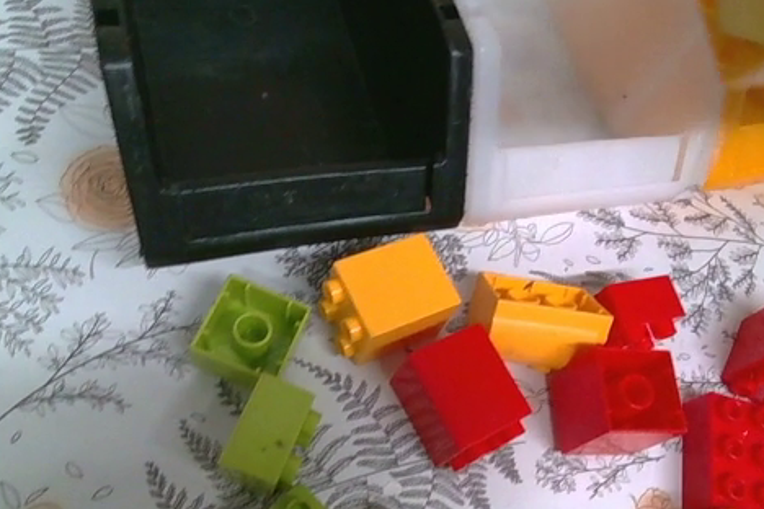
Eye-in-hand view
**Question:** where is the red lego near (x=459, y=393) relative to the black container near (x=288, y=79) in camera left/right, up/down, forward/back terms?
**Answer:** right: 7.3 cm, down: 13.8 cm and back: 7.0 cm

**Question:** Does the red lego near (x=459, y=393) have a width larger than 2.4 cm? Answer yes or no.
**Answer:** yes

